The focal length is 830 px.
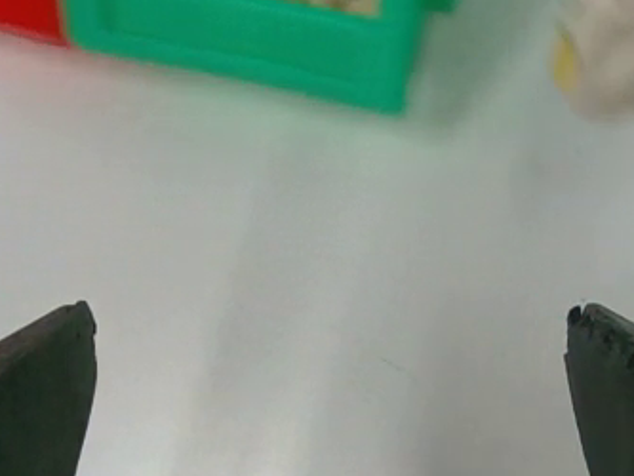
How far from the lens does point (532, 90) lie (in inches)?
10.78

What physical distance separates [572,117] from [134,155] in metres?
0.153

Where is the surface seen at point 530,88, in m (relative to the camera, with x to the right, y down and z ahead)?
(0.072, -0.050, 0.274)

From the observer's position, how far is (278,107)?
293 millimetres

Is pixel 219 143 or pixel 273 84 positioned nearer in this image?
pixel 273 84

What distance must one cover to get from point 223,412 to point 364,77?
11.3 centimetres

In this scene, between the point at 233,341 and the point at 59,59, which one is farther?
the point at 59,59

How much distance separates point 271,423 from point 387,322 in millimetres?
48

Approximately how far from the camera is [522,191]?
0.263m

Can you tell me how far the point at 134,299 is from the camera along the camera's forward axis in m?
0.280

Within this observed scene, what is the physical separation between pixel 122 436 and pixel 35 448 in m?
0.151

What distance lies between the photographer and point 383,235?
0.880 feet

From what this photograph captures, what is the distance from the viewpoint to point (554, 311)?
24.8 cm

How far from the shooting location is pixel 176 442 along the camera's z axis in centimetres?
26.1

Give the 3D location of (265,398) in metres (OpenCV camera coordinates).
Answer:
(-0.016, 0.050, 0.259)

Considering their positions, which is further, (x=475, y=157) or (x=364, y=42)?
(x=475, y=157)

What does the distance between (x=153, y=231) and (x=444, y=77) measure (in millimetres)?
114

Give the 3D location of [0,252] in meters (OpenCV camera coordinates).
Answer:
(-0.113, 0.005, 0.298)

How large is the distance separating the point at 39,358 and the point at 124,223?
6.84 inches

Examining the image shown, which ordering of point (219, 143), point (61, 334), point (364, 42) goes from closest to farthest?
point (61, 334)
point (364, 42)
point (219, 143)

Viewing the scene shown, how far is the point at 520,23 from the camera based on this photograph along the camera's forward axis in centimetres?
28.3

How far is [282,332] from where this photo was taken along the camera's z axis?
26.5 centimetres

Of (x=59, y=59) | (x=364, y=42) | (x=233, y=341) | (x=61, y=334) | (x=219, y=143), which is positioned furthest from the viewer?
(x=59, y=59)
